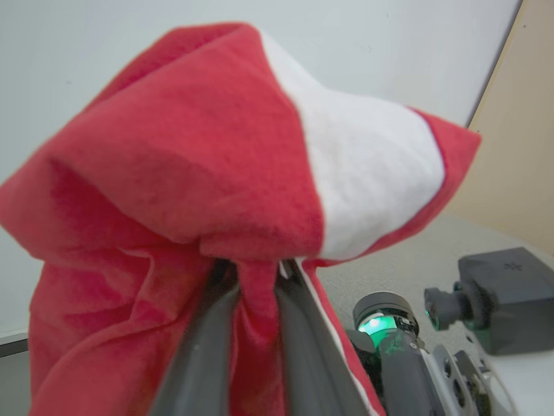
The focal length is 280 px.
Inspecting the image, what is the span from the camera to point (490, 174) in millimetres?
1323

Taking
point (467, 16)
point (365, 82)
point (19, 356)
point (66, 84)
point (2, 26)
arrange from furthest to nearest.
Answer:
1. point (467, 16)
2. point (365, 82)
3. point (19, 356)
4. point (66, 84)
5. point (2, 26)

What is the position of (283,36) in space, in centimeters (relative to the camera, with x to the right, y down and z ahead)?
(1.5, -41.8, 69.7)

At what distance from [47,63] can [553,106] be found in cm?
170.2

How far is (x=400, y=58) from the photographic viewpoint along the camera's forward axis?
1.023m

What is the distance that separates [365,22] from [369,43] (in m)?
0.065

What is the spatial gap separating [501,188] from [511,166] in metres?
0.099

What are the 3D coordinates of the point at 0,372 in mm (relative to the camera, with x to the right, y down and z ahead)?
(-622, 371, 529)

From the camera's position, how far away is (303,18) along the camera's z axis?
72.2 centimetres

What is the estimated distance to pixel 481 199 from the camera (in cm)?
132.0

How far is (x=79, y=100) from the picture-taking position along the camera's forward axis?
48.1 centimetres

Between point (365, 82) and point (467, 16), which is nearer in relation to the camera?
point (365, 82)

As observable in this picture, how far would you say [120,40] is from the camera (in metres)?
0.491

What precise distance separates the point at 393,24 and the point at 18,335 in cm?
134.6

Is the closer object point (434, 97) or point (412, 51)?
point (412, 51)

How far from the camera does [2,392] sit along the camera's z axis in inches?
19.60

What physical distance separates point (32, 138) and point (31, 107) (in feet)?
0.180

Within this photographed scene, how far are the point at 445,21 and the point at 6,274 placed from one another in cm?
156.9

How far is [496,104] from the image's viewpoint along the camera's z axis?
1315mm

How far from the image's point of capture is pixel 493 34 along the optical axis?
48.90 inches

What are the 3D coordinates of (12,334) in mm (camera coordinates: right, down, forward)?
(-586, 281, 537)

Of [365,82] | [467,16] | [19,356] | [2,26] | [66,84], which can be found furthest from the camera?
[467,16]

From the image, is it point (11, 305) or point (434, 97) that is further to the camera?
point (434, 97)
